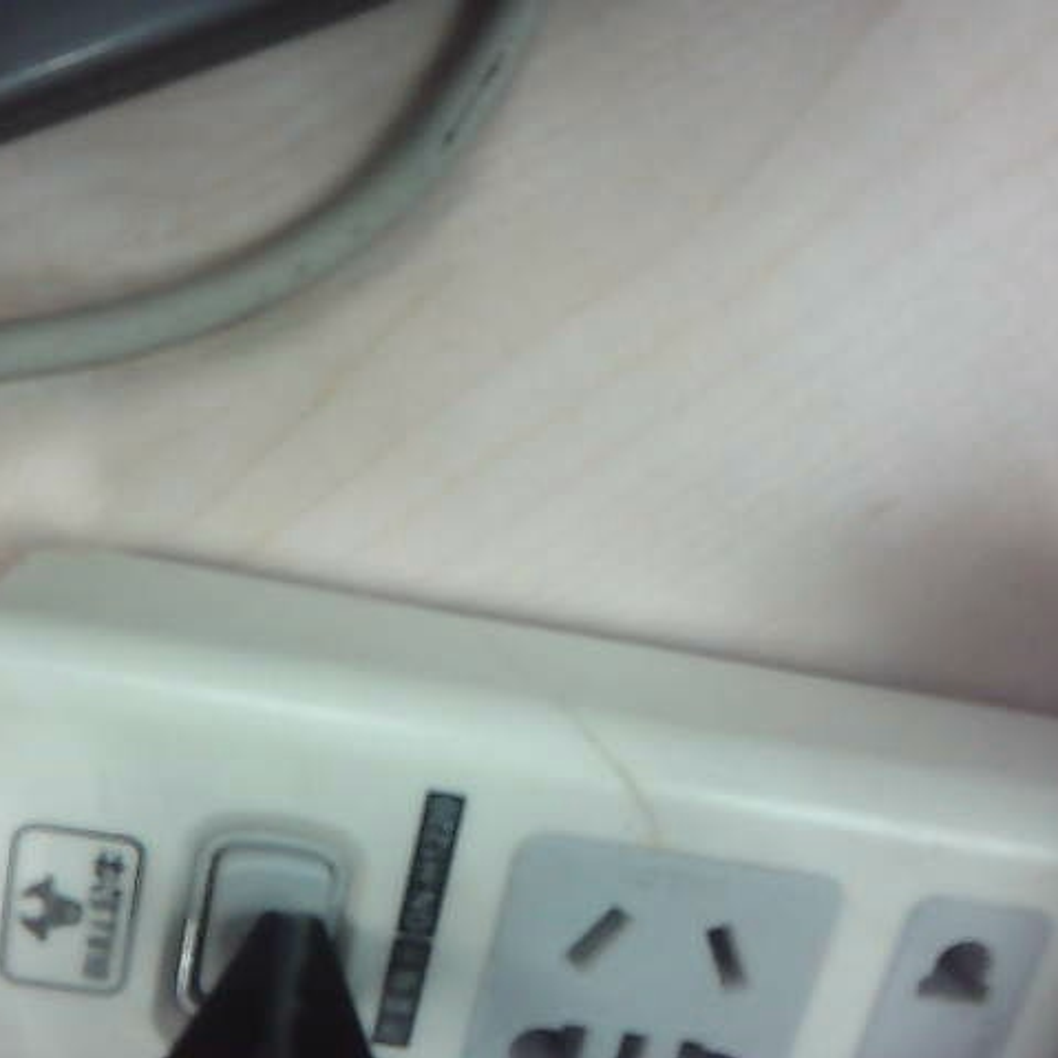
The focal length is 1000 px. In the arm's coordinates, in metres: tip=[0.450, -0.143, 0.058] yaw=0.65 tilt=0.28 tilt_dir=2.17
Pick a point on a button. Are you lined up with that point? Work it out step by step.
Button: pixel (255, 906)
Where the gripper would land: (314, 765)
Error right in the image ≈ -0.003 m
Error up in the image ≈ 0.004 m
Image right, in the arm's axes = (cos(yaw), sin(yaw)) = (cos(0.65), sin(0.65)) = (0.796, 0.605)
Image up, in the arm's axes = (-sin(yaw), cos(yaw)) = (-0.605, 0.796)
Move = error right × image right + error up × image up = -0.003 × (0.796, 0.605) + 0.004 × (-0.605, 0.796) = (-0.005, 0.001) m
New position = tip + move = (0.450, -0.143) + (-0.005, 0.001) = (0.445, -0.142) m
Length of the move = √((-0.005)² + 0.001²) = 0.005 m
Lined up (within 0.02 m)? 0.005 < 0.02, so yes
